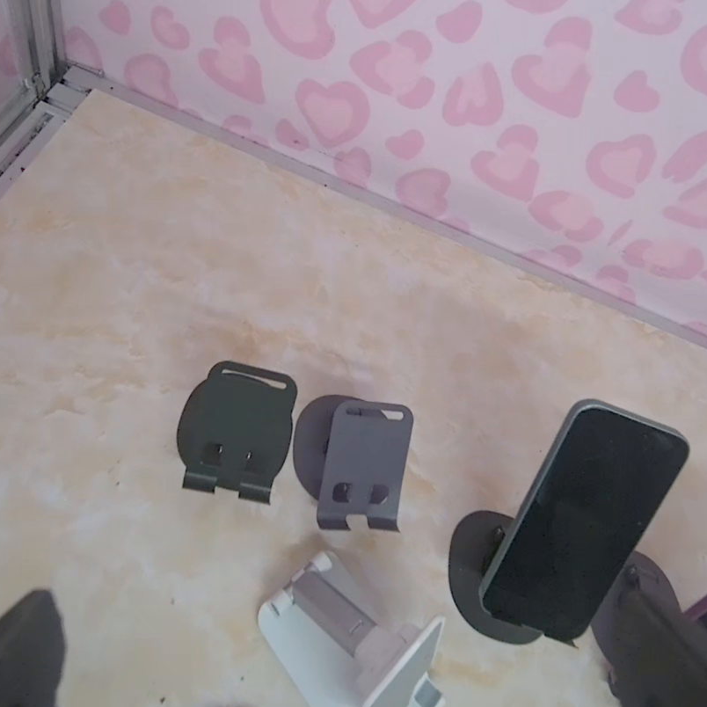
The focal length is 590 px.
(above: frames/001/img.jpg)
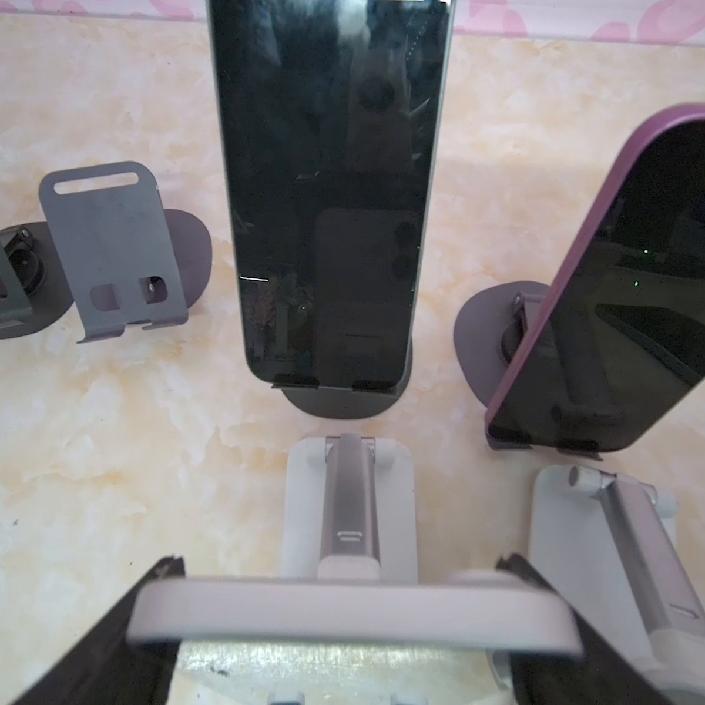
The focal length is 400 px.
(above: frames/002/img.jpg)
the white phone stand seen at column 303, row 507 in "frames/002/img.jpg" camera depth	205 mm
